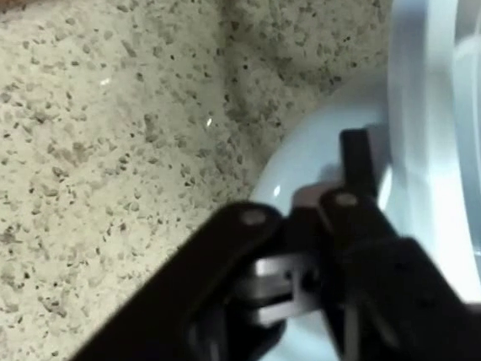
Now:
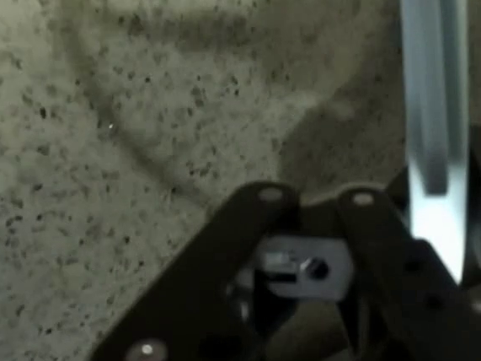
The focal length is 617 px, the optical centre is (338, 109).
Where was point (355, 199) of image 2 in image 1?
on the gripper
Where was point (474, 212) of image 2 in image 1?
on the gripper
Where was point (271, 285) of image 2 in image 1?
on the gripper
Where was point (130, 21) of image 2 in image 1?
out of view
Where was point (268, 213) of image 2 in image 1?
on the gripper
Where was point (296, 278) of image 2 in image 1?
on the gripper
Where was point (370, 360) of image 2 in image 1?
on the gripper
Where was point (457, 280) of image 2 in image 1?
on the gripper
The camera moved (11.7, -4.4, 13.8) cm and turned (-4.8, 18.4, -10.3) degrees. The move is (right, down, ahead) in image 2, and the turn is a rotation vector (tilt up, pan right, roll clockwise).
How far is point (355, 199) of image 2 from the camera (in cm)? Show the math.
Same point in image 1: it moves with the camera, so can't triangulate
Estimated depth: about 12.4 cm
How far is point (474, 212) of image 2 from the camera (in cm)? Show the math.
Same point in image 1: it moves with the camera, so can't triangulate
Estimated depth: about 14.7 cm
